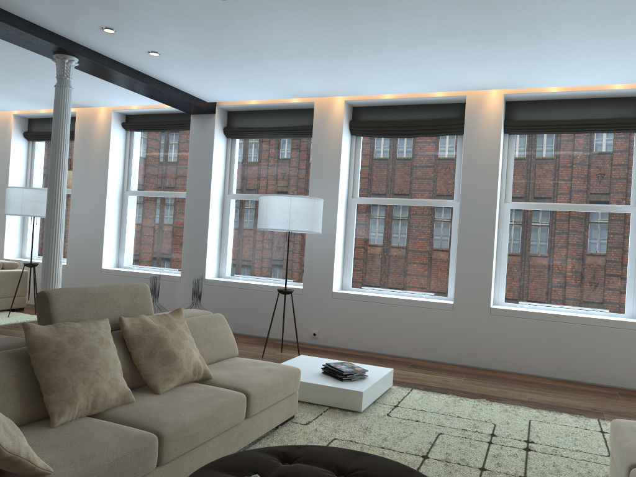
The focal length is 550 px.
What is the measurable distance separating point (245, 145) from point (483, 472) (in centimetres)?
556

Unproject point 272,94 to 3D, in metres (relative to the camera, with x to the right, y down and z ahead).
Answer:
(-0.54, -1.73, 6.61)

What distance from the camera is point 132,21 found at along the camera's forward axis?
4564 millimetres

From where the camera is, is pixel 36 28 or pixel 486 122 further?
pixel 486 122

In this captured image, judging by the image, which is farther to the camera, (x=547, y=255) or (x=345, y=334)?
(x=345, y=334)

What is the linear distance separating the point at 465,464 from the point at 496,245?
3.44 metres

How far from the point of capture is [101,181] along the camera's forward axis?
8114 millimetres

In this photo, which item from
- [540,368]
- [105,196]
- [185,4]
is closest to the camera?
[185,4]

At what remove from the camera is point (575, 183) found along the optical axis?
604 cm

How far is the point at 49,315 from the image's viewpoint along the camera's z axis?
109 inches

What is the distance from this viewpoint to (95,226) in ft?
26.7

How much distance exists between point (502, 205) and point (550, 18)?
2630 mm

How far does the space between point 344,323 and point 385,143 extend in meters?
2.28

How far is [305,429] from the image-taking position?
3.68 meters

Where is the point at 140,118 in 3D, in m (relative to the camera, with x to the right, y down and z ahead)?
(-2.65, -1.80, 8.24)

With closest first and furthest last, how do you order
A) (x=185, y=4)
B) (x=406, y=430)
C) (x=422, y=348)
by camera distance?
(x=406, y=430) < (x=185, y=4) < (x=422, y=348)

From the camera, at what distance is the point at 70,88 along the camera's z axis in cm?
531

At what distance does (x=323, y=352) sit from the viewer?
635 cm

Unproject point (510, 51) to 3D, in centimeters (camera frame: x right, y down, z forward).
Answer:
(164, -160, 471)

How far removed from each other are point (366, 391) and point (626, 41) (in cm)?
341

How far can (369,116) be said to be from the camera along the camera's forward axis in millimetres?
6874

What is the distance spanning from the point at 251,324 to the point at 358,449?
3.89 m

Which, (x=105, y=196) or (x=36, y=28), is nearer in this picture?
(x=36, y=28)
